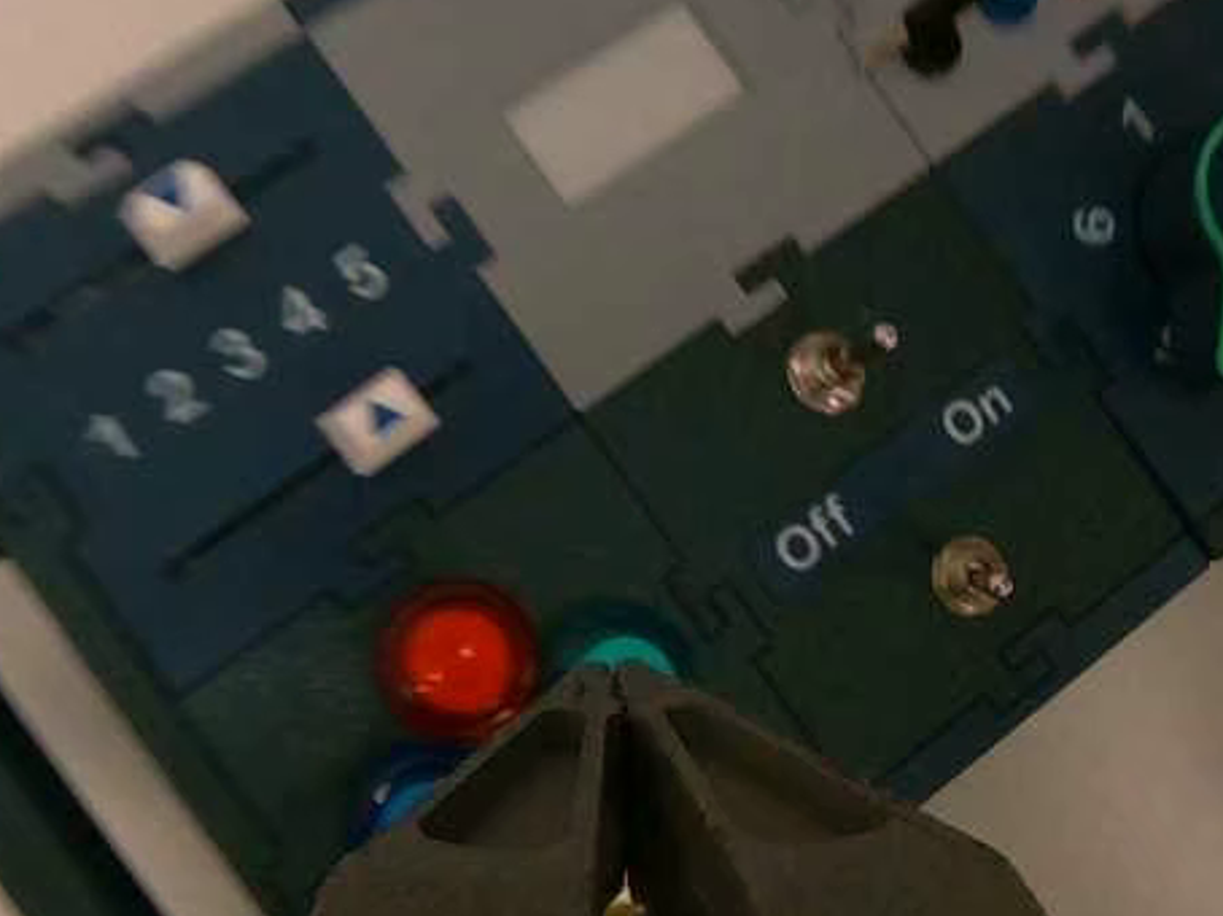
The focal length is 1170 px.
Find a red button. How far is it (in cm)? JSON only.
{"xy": [459, 639], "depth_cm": 22.8}
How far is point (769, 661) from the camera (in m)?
0.244
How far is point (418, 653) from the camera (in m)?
0.227
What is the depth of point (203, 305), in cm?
23.4
